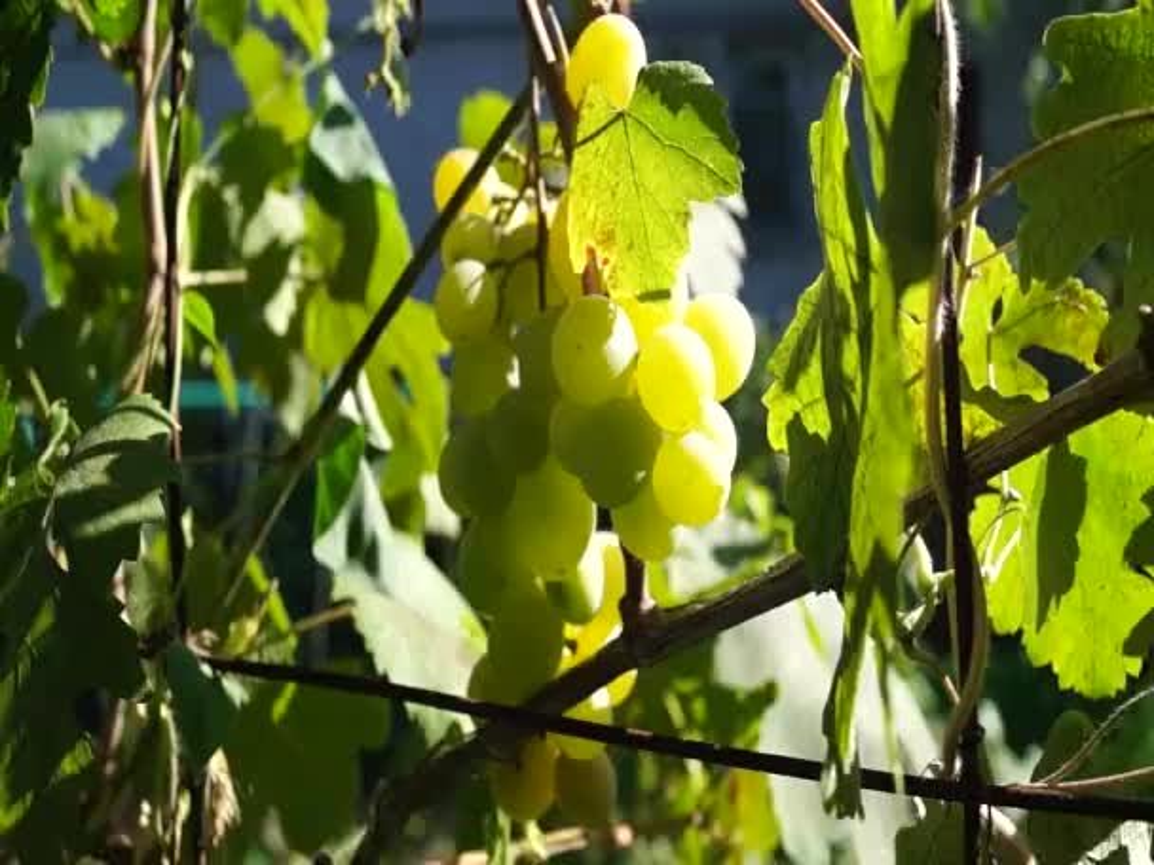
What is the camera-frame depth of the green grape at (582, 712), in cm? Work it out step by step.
Edges: (547, 735), (609, 695)
Actual size across the line of sight ≈ 2.4 cm
Apparent size = √((609 − 547)² + (735 − 695)²) = 74 px
Focal length ≈ 1620 px
Depth = focal length × actual size ÷ apparent size = 1620 × 2.4 ÷ 74 = 52.5 cm
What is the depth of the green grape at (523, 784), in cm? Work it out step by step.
Edges: (532, 736), (532, 821)
Actual size across the line of sight ≈ 2.8 cm
Apparent size = 821 − 736 = 85 px
Depth = focal length × actual size ÷ apparent size = 1620 × 2.8 ÷ 85 = 53.4 cm
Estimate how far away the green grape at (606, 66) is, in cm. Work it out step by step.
Edges: (616, 13), (616, 108)
Actual size across the line of sight ≈ 2.7 cm
Apparent size = 108 − 13 = 95 px
Depth = focal length × actual size ÷ apparent size = 1620 × 2.7 ÷ 95 = 46.0 cm
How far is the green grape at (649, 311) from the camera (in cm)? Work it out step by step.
Edges: (620, 305), (687, 276)
Actual size across the line of sight ≈ 2.1 cm
Apparent size = √((687 − 620)² + (305 − 276)²) = 73 px
Depth = focal length × actual size ÷ apparent size = 1620 × 2.1 ÷ 73 = 46.6 cm
